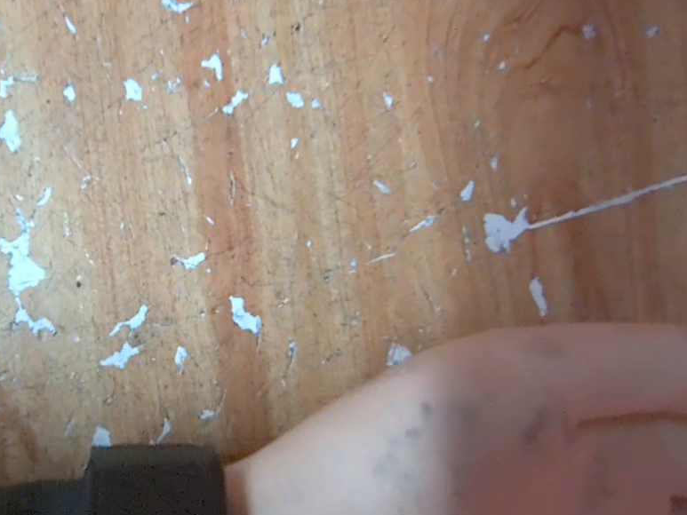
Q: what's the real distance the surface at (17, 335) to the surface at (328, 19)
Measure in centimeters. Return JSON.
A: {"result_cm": 11.8}
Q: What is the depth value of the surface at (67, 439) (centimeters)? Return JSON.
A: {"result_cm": 14.6}
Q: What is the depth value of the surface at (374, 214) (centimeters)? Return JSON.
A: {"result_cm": 17.8}
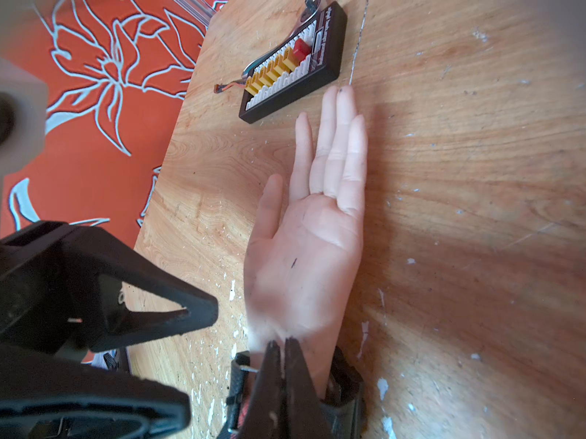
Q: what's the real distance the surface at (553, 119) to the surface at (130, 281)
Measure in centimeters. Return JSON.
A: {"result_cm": 20.3}
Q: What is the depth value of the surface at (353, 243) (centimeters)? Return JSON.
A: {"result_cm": 14.2}
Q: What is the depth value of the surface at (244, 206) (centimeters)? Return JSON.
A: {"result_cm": 28.8}
